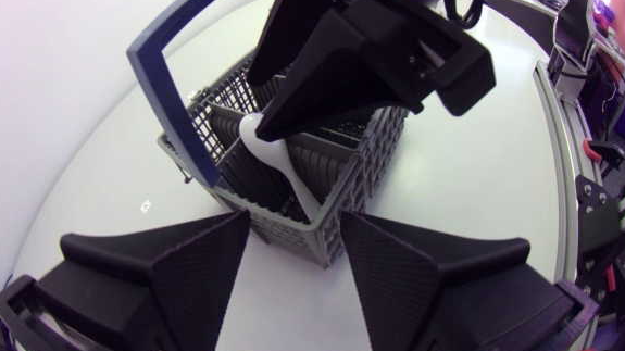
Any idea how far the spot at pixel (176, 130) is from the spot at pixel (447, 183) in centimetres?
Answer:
25.4
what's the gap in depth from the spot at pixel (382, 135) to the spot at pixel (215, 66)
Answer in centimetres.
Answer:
28.4
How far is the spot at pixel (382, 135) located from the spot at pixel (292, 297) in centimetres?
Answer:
15.8
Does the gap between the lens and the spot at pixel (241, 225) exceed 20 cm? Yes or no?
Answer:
No
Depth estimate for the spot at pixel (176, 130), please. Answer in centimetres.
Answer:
10.0
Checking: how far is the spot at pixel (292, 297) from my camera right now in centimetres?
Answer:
20.5
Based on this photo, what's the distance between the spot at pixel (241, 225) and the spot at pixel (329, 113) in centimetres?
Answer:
6.7
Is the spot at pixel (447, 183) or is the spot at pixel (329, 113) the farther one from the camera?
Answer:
spot at pixel (447, 183)
